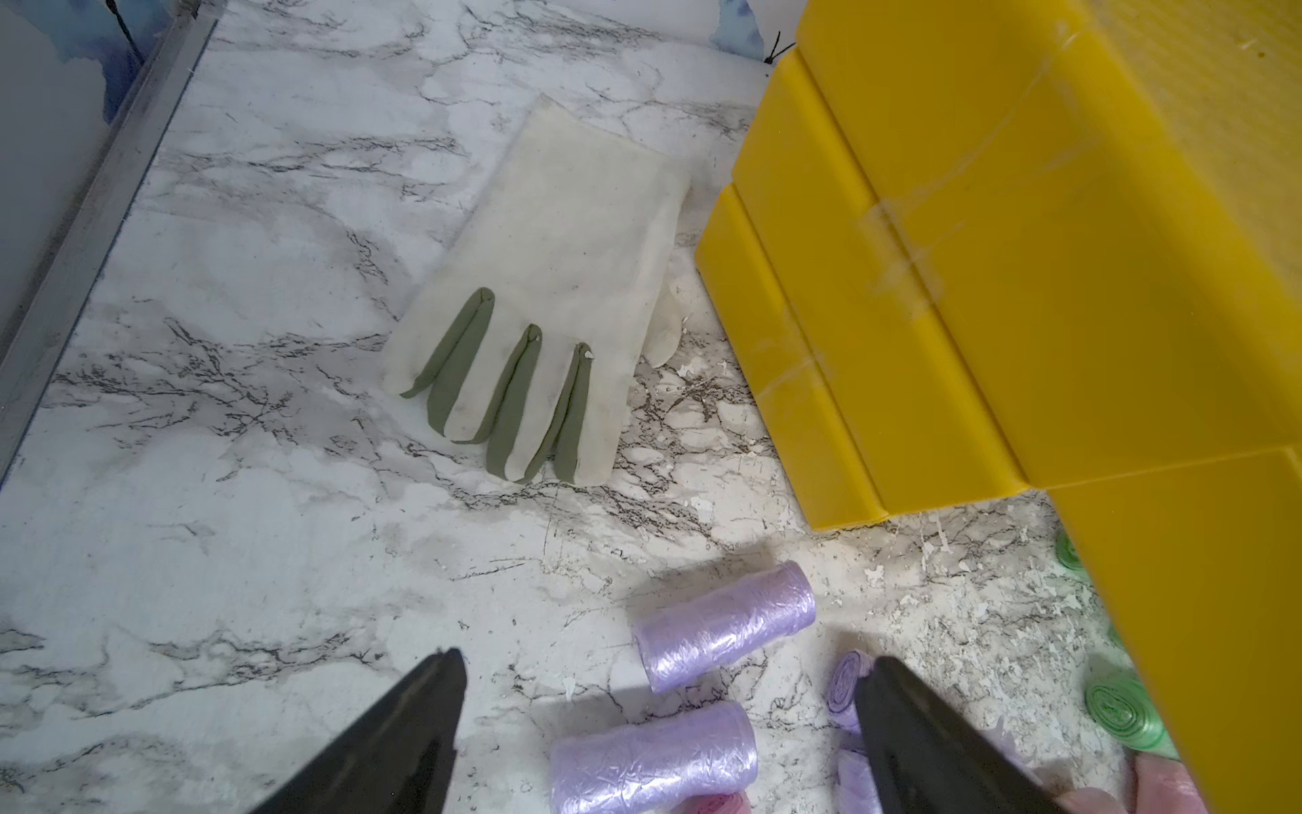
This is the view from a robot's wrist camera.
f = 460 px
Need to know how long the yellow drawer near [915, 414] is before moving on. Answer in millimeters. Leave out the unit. 196
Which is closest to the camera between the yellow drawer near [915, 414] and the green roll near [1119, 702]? yellow drawer
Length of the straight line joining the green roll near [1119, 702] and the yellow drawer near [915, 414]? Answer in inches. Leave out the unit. 10.7
